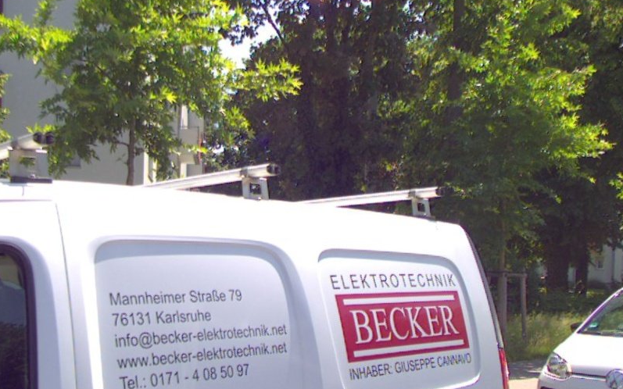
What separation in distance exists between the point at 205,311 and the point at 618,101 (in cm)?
2520

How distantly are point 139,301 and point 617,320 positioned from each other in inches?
301

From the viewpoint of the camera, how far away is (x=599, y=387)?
262 inches

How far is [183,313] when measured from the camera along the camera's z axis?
7.01ft

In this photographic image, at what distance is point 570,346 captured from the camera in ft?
23.4

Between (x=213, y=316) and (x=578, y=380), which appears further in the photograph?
(x=578, y=380)

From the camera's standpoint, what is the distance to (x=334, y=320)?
2.59m

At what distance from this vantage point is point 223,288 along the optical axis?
91.4 inches

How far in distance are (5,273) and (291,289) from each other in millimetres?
931

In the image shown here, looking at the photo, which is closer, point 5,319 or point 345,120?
point 5,319

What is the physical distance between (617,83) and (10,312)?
85.2ft

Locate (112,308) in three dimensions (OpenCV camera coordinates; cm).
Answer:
(-53, 29, 199)

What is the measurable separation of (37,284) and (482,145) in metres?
12.3

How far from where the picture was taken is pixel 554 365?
7.12m

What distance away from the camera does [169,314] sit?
6.98 ft

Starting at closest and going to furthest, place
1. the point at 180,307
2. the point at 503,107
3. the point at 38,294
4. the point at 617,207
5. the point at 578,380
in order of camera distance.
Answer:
the point at 38,294, the point at 180,307, the point at 578,380, the point at 503,107, the point at 617,207

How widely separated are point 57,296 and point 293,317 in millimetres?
879

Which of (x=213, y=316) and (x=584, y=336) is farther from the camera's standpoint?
(x=584, y=336)

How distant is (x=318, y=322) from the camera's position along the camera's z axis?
2542mm

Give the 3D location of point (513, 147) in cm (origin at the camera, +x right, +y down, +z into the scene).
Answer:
(338, -73, 1397)

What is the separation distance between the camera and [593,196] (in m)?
26.7

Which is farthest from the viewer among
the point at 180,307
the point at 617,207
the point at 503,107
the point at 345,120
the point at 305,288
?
the point at 617,207

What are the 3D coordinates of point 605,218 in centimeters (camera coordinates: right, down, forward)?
(917, 82, 2604)
